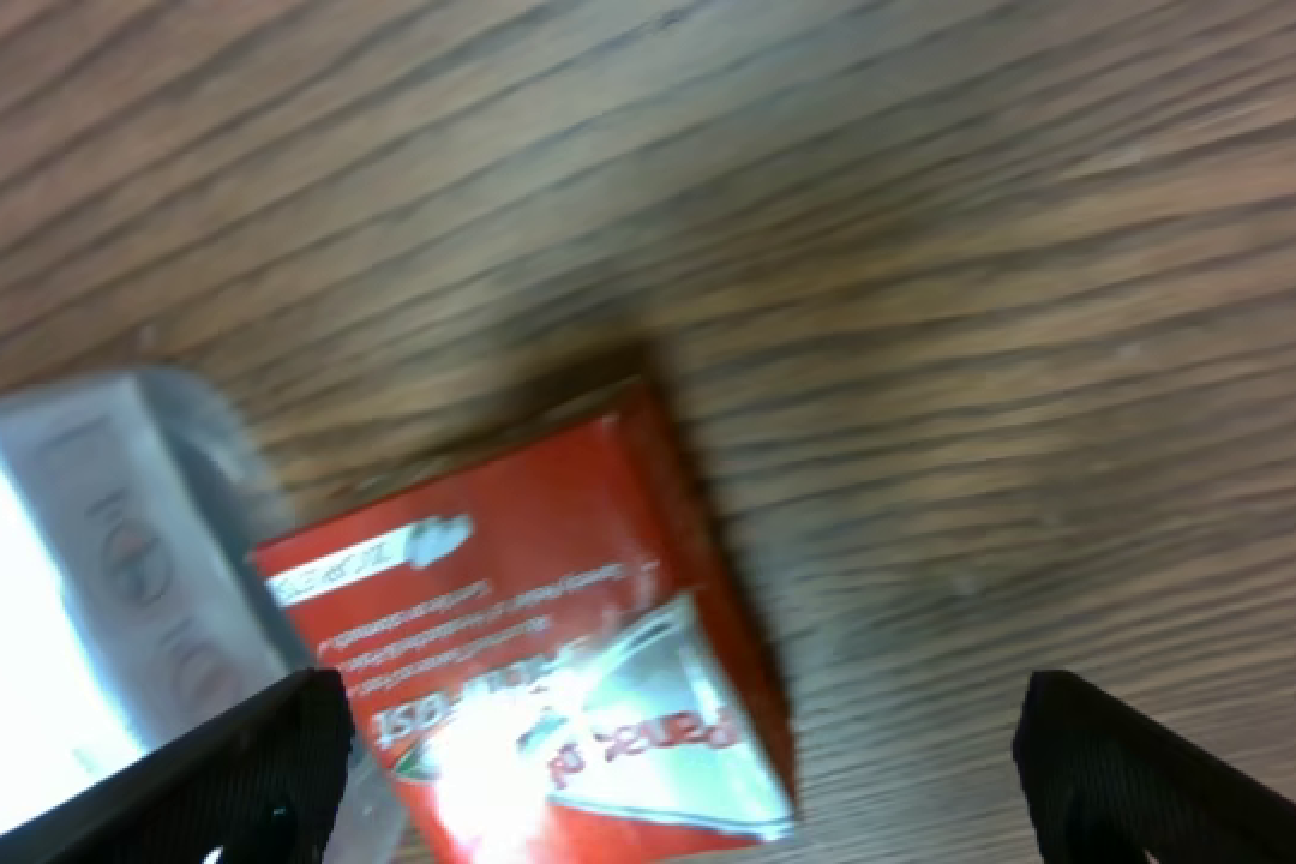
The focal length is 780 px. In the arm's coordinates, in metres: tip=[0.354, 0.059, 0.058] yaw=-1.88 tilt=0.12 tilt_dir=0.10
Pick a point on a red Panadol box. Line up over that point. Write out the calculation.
Red Panadol box: pixel (512, 598)
Spot straight below the gripper: (683, 563)
Gap right in the image ≈ -0.029 m
Gap up in the image ≈ -0.007 m
Image right, in the arm's axes = (cos(yaw), sin(yaw)) = (cos(-1.88), sin(-1.88)) = (-0.304, -0.953)
Image up, in the arm's axes = (-sin(yaw), cos(yaw)) = (0.953, -0.304)
Move = gap right * image right + gap up * image up = -0.029 * (-0.304, -0.953) + (-0.007) * (0.953, -0.304) = (0.002, 0.030) m
New position = tip + move = (0.354, 0.059) + (0.002, 0.030) = (0.356, 0.089) m
Distance to move = sqrt(0.002^2 + 0.030^2) = 0.030 m
Already lined up (within 0.02 m)? 0.030 >= 0.02, so no
